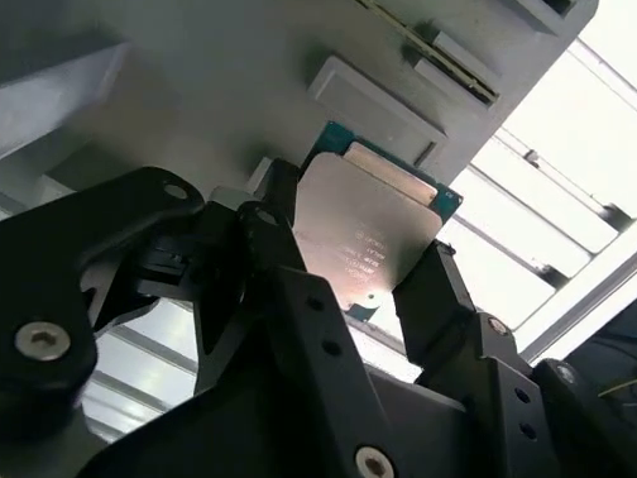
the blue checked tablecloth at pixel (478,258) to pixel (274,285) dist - not in this picture
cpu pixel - (369,233)
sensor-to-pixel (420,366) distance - 12.8cm
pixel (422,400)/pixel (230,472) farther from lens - pixel (422,400)
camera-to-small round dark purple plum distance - not in the image
